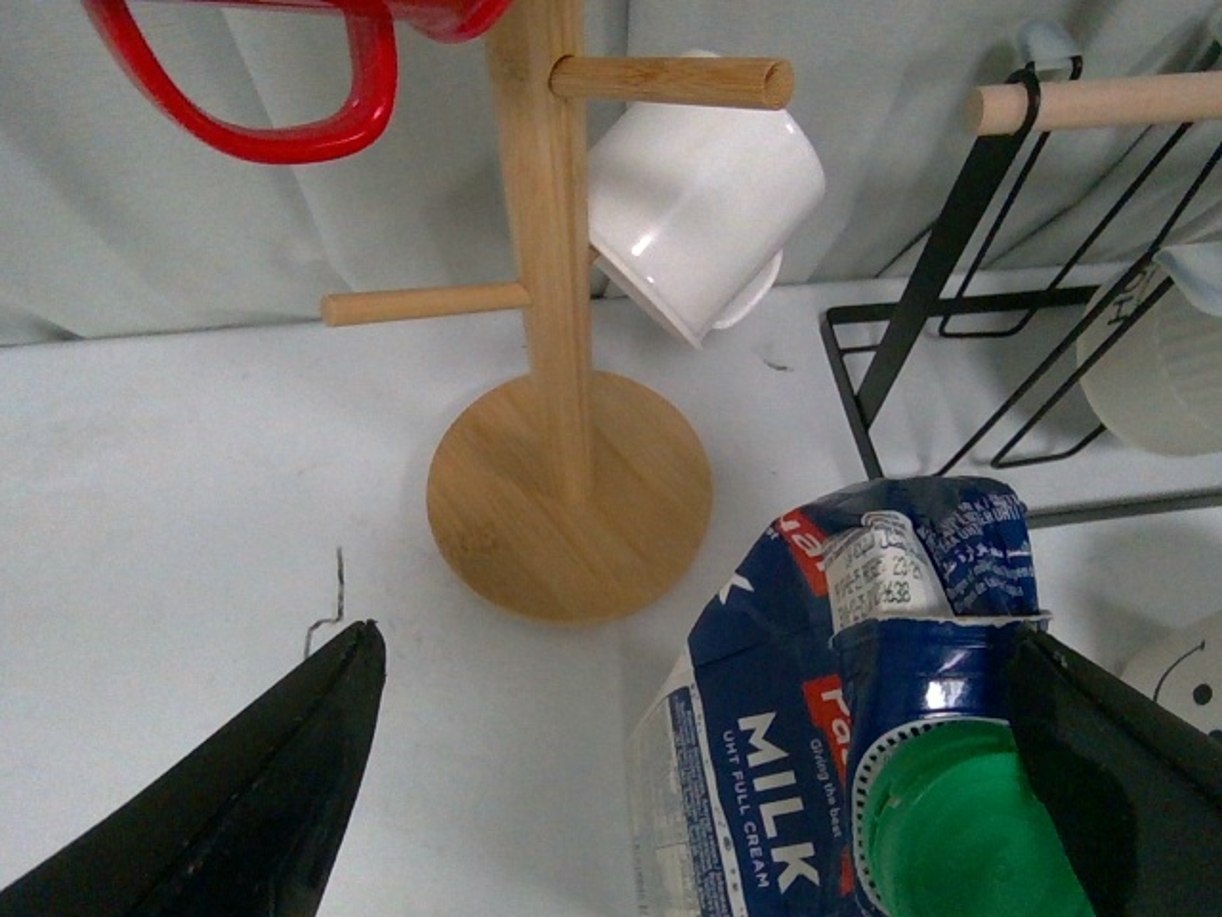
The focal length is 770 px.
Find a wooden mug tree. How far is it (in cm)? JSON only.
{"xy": [569, 482], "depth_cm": 31.3}
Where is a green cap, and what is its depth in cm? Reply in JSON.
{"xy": [961, 841], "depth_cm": 9.5}
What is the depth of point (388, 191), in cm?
29.7
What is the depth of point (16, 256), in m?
0.31
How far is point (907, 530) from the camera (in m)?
0.12
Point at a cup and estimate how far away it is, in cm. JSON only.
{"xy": [701, 191], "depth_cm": 21.9}
